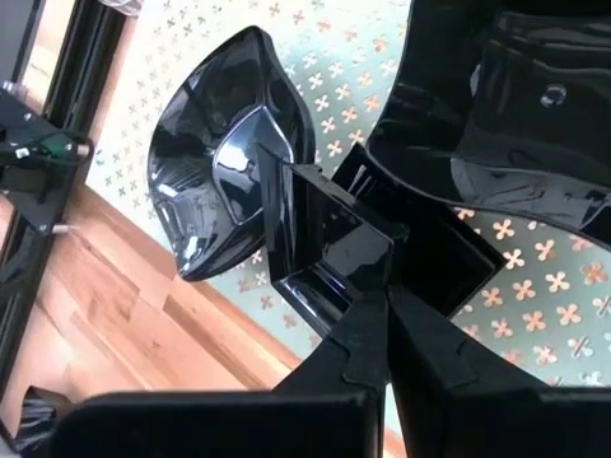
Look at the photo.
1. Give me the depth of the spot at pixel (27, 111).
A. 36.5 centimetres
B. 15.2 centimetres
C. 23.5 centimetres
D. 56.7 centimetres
D
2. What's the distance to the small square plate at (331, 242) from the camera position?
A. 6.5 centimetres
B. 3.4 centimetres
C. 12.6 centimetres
C
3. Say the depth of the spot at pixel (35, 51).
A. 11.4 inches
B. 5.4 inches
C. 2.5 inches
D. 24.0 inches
D
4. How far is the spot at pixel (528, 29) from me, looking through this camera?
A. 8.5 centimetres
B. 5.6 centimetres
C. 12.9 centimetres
C
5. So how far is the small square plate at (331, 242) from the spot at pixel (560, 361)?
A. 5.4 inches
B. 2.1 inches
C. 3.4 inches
C
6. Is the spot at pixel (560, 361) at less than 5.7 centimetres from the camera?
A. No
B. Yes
A
